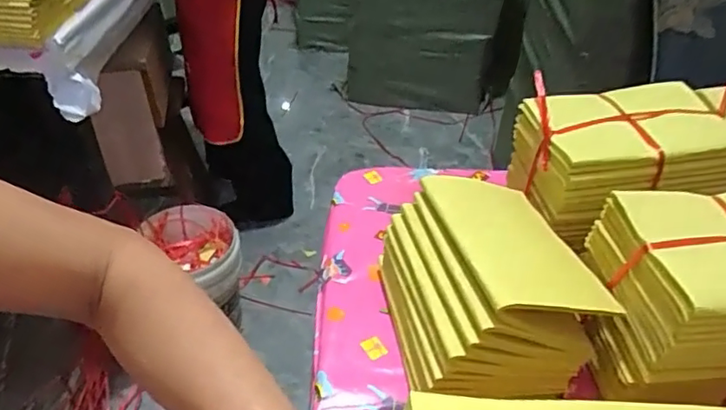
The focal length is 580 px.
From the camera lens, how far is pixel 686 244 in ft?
1.400

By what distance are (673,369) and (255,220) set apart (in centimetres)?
149.9

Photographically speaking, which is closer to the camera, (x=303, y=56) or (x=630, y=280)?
(x=630, y=280)

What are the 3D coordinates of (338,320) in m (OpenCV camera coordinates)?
(-0.023, 0.105, 0.533)

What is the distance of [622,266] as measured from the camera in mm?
454

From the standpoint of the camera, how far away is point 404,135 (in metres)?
2.135

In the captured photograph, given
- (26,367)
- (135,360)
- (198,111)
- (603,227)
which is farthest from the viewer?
(198,111)

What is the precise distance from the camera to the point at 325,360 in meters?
0.506

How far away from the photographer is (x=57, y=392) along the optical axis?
1.267 meters

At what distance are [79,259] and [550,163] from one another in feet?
1.343

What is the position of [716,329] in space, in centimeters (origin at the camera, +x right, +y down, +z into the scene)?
(22.8, 8.1, 39.9)

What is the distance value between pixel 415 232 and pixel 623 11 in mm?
883

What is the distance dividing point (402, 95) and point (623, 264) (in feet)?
6.377

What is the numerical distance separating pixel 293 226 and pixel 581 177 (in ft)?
4.234

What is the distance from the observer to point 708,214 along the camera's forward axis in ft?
1.433

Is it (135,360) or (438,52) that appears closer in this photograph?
(135,360)

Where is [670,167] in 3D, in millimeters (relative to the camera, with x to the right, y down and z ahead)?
(261, -32, 520)

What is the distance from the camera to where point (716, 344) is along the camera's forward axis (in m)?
0.410

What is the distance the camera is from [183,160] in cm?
177.0

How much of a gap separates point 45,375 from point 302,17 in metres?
1.752

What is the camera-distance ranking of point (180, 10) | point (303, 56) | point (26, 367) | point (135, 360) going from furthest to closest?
point (303, 56), point (180, 10), point (26, 367), point (135, 360)

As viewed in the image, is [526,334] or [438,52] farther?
[438,52]

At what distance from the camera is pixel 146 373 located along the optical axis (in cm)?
30.5
